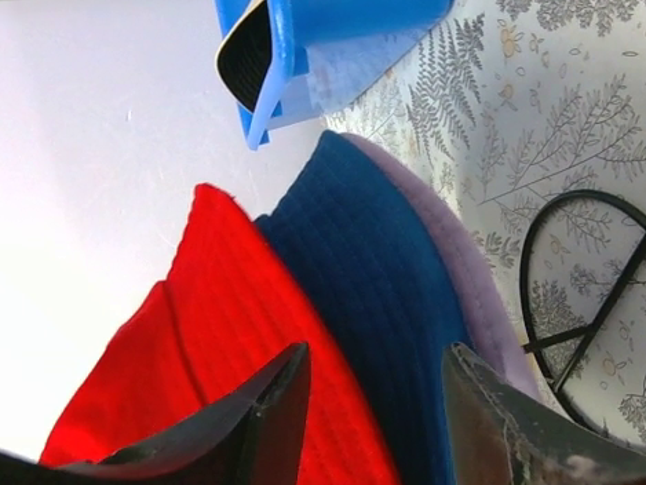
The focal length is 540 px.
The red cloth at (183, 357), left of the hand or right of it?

Left.

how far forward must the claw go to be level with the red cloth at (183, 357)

About 0.021 m.

